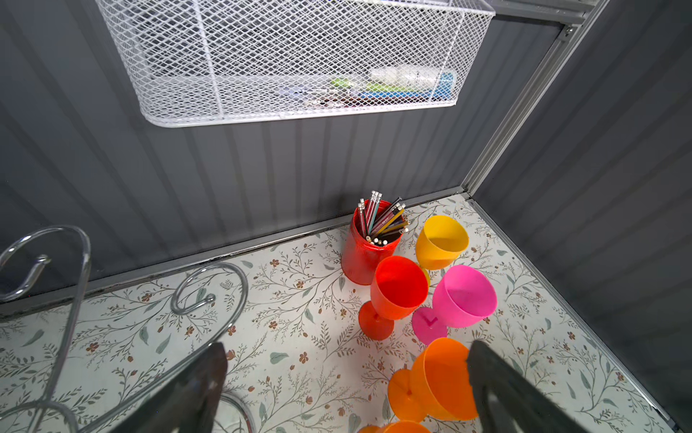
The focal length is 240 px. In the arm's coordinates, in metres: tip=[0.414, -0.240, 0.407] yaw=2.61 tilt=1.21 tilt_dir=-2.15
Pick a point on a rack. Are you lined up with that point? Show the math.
Rack: pixel (275, 56)
Where the gripper would land if it went straight down: (310, 432)
Gap right in the picture ≈ -0.076 m
Gap up in the picture ≈ 0.266 m
Picture right, in the arm's axes = (cos(yaw), sin(yaw)) = (cos(2.61), sin(2.61)) = (-0.862, 0.507)
Picture up, in the arm's axes = (-sin(yaw), cos(yaw)) = (-0.507, -0.862)
Move = gap right * picture right + gap up * picture up = -0.076 * (-0.862, 0.507) + 0.266 * (-0.507, -0.862) = (-0.069, -0.268) m
Goal = tip + move = (0.414, -0.240) + (-0.069, -0.268) = (0.345, -0.508) m
Length of the move = sqrt((-0.069)^2 + (-0.268)^2) = 0.277 m
Lined up (within 0.02 m)? 0.277 >= 0.02, so no
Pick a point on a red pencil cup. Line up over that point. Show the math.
Red pencil cup: pixel (361, 257)
Where the gripper would land if it went straight down: (310, 432)
Gap right in the picture ≈ 0.072 m
Gap up in the picture ≈ 0.236 m
Picture right, in the arm's axes = (cos(yaw), sin(yaw)) = (cos(2.61), sin(2.61)) = (-0.862, 0.507)
Picture up, in the arm's axes = (-sin(yaw), cos(yaw)) = (-0.507, -0.862)
Move = gap right * picture right + gap up * picture up = 0.072 * (-0.862, 0.507) + 0.236 * (-0.507, -0.862) = (-0.182, -0.167) m
Goal = tip + move = (0.414, -0.240) + (-0.182, -0.167) = (0.232, -0.407) m
Length of the move = sqrt((-0.182)^2 + (-0.167)^2) = 0.247 m
Lined up already (within 0.02 m)? 0.247 >= 0.02, so no
